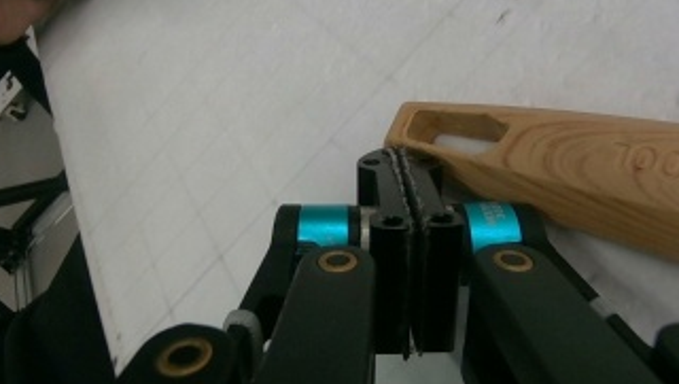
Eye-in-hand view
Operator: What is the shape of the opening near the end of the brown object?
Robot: The opening is an elongated slot that narrows to a point on one side.
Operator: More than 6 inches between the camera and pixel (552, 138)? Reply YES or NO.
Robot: NO
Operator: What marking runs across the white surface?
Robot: Faint crossing lines
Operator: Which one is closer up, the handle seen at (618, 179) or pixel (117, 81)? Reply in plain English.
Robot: It's the handle seen at (618, 179).
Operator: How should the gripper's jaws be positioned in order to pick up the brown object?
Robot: Open, on either side of it
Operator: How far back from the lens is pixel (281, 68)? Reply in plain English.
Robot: Close to 6.0 inches.
